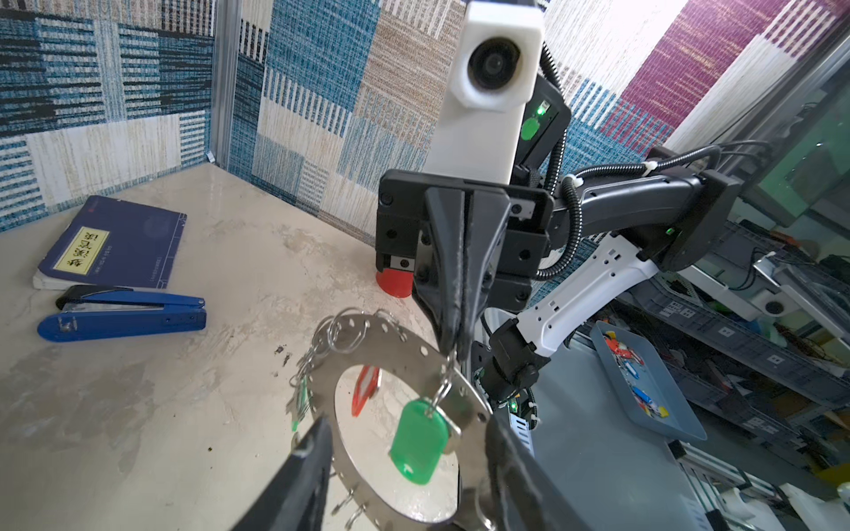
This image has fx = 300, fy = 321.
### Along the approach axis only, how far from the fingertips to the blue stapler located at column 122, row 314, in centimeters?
Approximately 24.0 centimeters.

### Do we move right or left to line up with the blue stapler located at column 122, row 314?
Should be left.

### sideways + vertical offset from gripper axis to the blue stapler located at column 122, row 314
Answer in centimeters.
Move 34.7 centimeters left and 13.7 centimeters down.

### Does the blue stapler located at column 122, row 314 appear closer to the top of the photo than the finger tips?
Yes.

